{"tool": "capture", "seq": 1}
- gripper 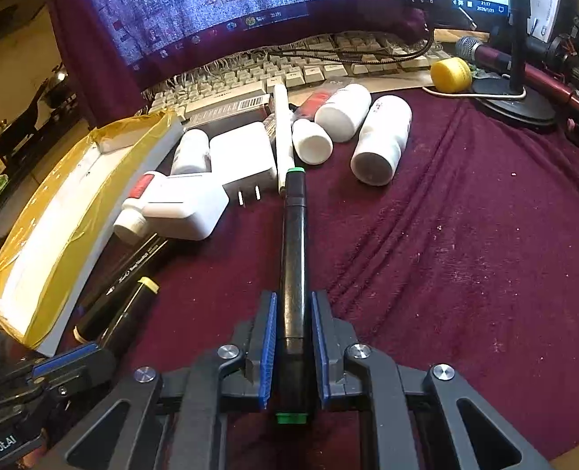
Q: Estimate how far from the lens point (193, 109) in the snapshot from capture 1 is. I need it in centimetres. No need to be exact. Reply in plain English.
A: 30 cm from the camera.
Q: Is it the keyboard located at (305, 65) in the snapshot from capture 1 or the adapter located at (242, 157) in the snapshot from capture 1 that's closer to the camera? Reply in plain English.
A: The adapter is closer to the camera.
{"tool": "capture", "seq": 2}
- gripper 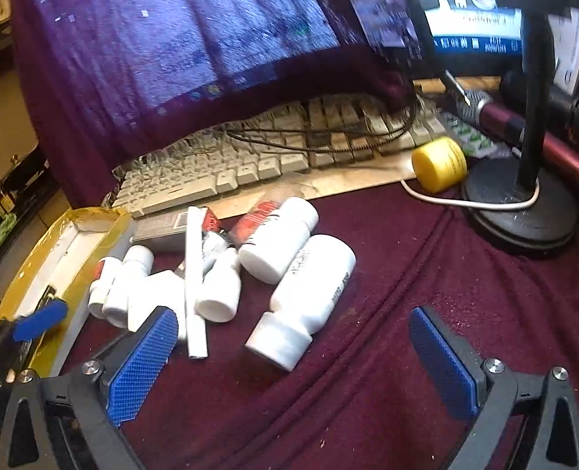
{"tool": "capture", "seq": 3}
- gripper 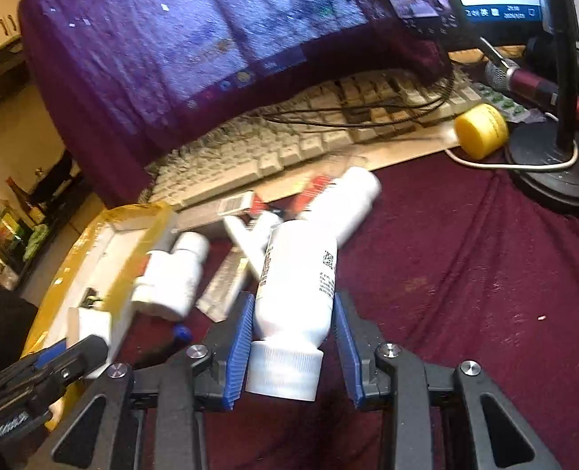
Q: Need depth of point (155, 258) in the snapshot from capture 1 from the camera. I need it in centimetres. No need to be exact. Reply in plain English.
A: Close to 17 cm.
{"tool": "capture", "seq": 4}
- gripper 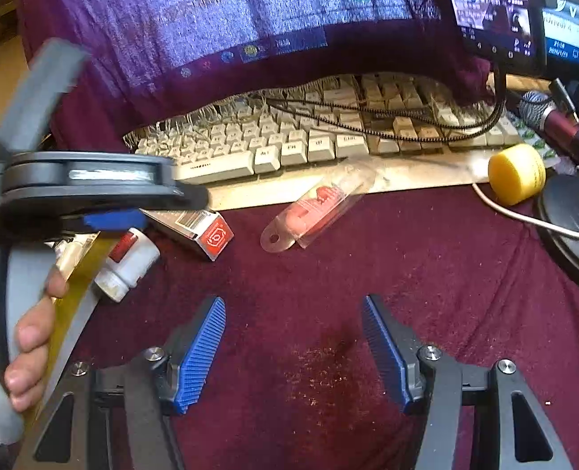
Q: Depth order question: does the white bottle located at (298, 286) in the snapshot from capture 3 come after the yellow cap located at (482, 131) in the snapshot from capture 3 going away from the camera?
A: No.
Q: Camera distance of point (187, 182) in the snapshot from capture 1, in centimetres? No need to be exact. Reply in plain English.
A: It's roughly 16 cm from the lens.
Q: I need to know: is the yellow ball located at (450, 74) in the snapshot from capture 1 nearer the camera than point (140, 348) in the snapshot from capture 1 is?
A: No.
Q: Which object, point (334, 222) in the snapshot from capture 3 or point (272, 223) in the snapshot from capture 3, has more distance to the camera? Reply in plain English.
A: The more distant is point (272, 223) in the snapshot from capture 3.
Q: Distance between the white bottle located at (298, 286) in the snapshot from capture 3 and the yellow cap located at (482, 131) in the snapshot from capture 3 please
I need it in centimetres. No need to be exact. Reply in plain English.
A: About 18 cm.
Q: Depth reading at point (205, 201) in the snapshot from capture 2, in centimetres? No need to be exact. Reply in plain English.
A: Depth: 29 cm.
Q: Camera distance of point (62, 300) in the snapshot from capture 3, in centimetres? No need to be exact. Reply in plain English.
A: Somewhere near 29 cm.
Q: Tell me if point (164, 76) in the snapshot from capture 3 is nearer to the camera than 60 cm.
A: Yes.
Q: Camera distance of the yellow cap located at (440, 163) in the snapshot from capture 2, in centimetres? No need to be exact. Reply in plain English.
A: It's about 18 cm away.
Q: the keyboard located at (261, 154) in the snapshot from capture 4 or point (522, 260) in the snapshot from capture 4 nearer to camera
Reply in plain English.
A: It's point (522, 260) in the snapshot from capture 4.
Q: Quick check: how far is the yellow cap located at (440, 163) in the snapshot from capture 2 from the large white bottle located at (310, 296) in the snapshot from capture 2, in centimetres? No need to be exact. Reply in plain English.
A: It's about 14 cm.
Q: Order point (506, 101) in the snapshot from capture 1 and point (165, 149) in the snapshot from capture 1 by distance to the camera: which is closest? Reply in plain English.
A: That's point (506, 101) in the snapshot from capture 1.
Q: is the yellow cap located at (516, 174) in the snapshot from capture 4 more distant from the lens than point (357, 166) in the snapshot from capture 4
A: No.
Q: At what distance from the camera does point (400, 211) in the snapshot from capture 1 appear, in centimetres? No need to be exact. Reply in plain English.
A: Around 15 cm.
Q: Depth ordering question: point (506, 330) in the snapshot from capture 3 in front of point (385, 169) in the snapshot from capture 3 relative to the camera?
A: Yes.
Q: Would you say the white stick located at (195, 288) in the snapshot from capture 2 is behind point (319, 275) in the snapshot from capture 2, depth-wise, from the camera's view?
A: Yes.
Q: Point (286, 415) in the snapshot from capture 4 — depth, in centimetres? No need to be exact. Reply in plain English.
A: I'd say 11 cm.
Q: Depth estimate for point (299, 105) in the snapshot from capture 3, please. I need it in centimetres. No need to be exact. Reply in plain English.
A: The camera is 30 cm from point (299, 105) in the snapshot from capture 3.
